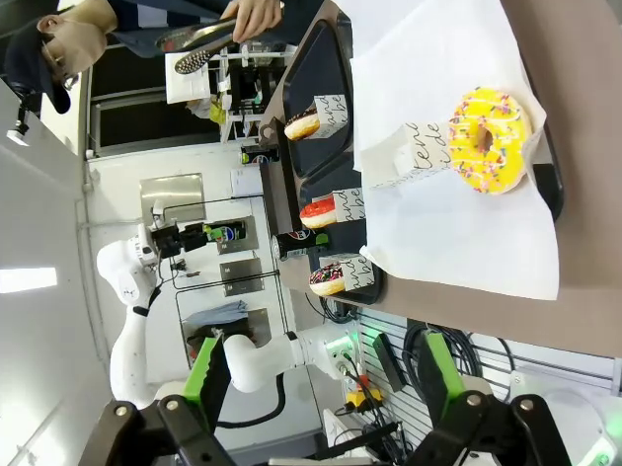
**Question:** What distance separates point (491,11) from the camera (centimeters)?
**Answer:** That's 24.5 centimeters.

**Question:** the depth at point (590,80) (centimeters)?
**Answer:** Roughly 19.7 centimeters.

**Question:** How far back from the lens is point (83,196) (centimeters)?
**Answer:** Roughly 262.7 centimeters from the viewpoint.

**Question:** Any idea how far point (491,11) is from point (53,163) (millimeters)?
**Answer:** About 2824 millimeters, straight-line.

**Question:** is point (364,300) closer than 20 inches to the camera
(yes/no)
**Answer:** no

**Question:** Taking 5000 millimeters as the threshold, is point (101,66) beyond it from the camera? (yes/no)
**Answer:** no

